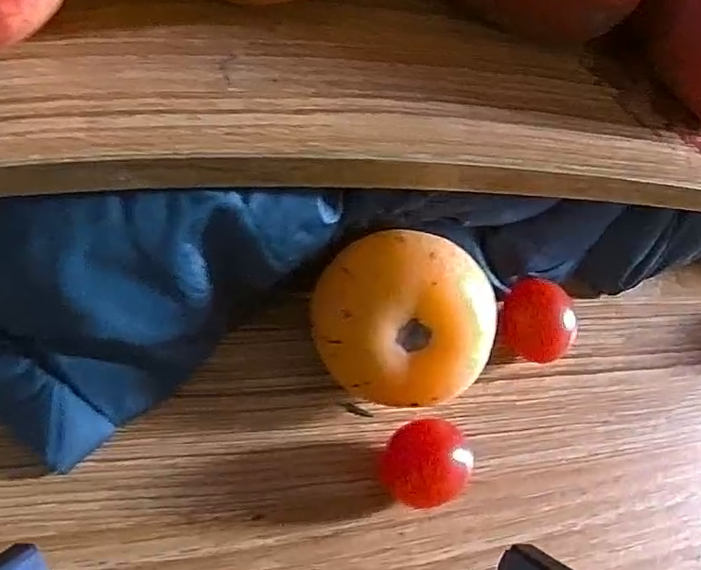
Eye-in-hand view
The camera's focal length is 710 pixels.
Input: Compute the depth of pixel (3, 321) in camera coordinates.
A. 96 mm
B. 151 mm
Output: B. 151 mm
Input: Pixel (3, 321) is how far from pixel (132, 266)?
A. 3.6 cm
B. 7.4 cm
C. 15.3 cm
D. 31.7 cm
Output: A. 3.6 cm
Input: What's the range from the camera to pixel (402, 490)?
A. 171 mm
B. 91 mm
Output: A. 171 mm
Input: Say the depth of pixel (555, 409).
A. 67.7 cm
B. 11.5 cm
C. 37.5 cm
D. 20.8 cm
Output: D. 20.8 cm
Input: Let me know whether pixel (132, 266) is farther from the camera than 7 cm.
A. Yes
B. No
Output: A. Yes
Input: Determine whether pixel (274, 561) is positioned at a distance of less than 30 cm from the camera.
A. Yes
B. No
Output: A. Yes
